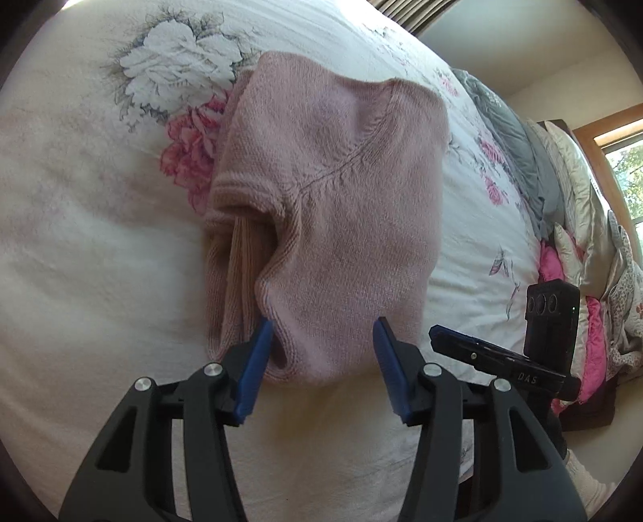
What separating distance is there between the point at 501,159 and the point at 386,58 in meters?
0.51

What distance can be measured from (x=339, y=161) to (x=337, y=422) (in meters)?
0.23

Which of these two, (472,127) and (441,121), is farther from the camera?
(472,127)

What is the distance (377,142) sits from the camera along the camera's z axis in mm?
176

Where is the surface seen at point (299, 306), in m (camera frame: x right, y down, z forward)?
(-0.015, 0.027, 0.152)

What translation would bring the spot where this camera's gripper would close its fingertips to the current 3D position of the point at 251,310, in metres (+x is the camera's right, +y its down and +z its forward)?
(-0.043, -0.007, 0.011)

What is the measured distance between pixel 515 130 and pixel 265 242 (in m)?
1.16

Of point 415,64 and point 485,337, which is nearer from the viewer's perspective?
point 485,337

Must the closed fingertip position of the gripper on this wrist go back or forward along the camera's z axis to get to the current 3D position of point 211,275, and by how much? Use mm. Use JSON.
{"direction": "forward", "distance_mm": 24}

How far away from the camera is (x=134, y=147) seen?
12.8 cm

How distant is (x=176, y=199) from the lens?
149 millimetres

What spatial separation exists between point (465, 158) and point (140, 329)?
0.59 meters

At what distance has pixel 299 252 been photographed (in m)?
0.15

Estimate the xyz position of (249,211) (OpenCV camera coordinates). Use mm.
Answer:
(-43, -30, 137)

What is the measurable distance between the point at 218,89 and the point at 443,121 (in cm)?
22.8

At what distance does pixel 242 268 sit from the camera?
0.15m

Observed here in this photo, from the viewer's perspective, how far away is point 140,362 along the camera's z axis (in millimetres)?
115

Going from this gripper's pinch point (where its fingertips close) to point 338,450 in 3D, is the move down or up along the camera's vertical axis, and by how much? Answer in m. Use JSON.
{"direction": "down", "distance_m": 0.151}

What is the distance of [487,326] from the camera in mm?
381

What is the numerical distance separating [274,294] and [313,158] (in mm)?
94

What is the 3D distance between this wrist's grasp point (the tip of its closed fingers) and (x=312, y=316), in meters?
0.03

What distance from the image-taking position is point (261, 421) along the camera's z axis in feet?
0.51

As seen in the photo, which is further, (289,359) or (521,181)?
(521,181)

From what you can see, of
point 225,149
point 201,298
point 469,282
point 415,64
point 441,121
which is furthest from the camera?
point 415,64

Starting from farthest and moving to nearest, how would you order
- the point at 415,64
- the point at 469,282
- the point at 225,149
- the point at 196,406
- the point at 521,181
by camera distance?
the point at 521,181 → the point at 415,64 → the point at 469,282 → the point at 225,149 → the point at 196,406

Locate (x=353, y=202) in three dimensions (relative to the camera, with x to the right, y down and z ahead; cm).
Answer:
(2.2, -4.3, 17.0)

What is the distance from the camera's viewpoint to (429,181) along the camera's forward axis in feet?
0.69
